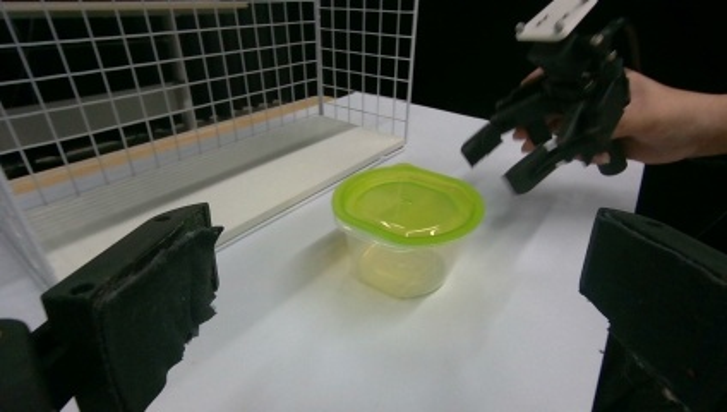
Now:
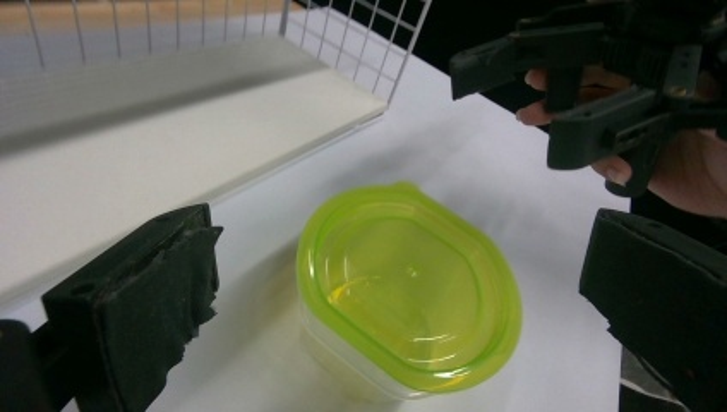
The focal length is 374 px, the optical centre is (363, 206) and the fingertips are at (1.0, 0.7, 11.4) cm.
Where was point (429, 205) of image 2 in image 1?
[420, 172]
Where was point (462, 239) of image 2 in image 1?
[443, 185]
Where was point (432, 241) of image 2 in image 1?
[424, 191]
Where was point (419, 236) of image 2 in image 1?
[414, 190]
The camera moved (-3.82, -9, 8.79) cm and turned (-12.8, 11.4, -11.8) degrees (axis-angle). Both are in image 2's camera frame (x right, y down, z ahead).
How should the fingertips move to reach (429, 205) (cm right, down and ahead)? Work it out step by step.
Match in image 1: (420, 172)
Lens distortion: small
With the camera's turn undone = (420, 172) rotated by (12.8, -11.4, 11.8) degrees = (361, 91)
Parallax in y = 91 - 205 = -114 px
Pixels from centre = 91 - 206 = -115 px
Depth = (focal length * move down - pixels from centre * move ahead) / parallax = (374 * (-9) - (-115) * 8.79) / (-114) = (-3366 - (-1010.85)) / (-114) = -2355.15 / (-114) = 20.7 cm
Right of the camera = (x - centre x) * depth / focal length = (429 - 363) * 20.7 / 374 = 3.7 cm
Down from the camera = (y - centre y) * depth / focal length = (205 - 206) * 20.7 / 374 = -0.1 cm
From the fingertips = (right, down, depth) - fingertips = (3.7, -0.1, 20.7) - (1.0, 0.7, 11.4) = (2.7, -0.8, 9.3) cm
Would closing now pinch that exact spot? no
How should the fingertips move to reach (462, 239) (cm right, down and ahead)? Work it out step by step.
Match in image 1: (443, 185)
Lens distortion: small
With the camera's turn undone = (443, 185) rotated by (12.8, -11.4, 11.8) degrees = (380, 110)
Parallax in y = 110 - 239 = -129 px
Pixels from centre = 110 - 206 = -96 px
Depth = (focal length * move down - pixels from centre * move ahead) / parallax = (374 * (-9) - (-96) * 8.79) / (-129) = (-3366 - (-843.84)) / (-129) = -2522.16 / (-129) = 19.6 cm
Right of the camera = (x - centre x) * depth / focal length = (462 - 363) * 19.6 / 374 = 5.2 cm
Down from the camera = (y - centre y) * depth / focal length = (239 - 206) * 19.6 / 374 = 1.7 cm
From the fingertips = (right, down, depth) - fingertips = (5.2, 1.7, 19.6) - (1.0, 0.7, 11.4) = (4.2, 1.0, 8.2) cm
Would closing now pinch that exact spot? no
